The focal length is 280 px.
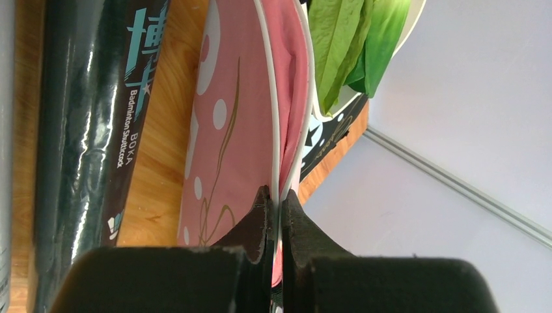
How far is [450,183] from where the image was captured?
2.747ft

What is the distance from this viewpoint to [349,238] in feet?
2.814

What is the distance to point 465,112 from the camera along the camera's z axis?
1.973 ft

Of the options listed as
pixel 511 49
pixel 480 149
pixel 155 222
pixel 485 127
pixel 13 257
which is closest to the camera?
pixel 13 257

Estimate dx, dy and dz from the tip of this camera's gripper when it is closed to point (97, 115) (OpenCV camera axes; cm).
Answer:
(-11.8, -4.6, 3.2)

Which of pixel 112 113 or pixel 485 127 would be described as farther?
pixel 485 127

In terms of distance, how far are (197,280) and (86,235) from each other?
25.3 cm

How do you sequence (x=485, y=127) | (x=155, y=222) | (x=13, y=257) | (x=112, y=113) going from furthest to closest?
(x=485, y=127) → (x=155, y=222) → (x=13, y=257) → (x=112, y=113)

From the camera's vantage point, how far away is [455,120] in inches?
25.28

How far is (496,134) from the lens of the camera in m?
0.593

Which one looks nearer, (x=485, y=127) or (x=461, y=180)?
(x=485, y=127)

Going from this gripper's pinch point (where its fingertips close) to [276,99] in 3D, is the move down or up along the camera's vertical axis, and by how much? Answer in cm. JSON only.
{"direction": "up", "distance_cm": 4.6}

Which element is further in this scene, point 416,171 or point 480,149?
point 416,171

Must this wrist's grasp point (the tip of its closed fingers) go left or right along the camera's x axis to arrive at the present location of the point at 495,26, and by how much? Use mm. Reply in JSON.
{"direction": "right", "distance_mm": 326}

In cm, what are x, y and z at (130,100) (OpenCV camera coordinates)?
(-10.2, -4.0, 18.9)

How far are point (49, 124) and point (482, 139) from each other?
2.483 ft

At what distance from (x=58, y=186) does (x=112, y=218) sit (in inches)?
2.04

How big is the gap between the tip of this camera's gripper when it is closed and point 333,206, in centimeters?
78.6

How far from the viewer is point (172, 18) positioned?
245 mm

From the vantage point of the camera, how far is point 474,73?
508 millimetres

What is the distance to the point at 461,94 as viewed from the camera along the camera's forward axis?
0.567 m

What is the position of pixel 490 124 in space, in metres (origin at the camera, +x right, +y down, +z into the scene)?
(0.437, -0.073, 0.580)

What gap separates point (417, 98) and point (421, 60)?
12.2 centimetres

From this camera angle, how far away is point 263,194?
128 millimetres

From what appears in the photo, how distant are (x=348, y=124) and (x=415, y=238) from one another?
0.423 m

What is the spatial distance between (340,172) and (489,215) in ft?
1.442

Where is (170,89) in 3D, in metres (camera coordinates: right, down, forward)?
(-0.112, -0.071, 0.286)
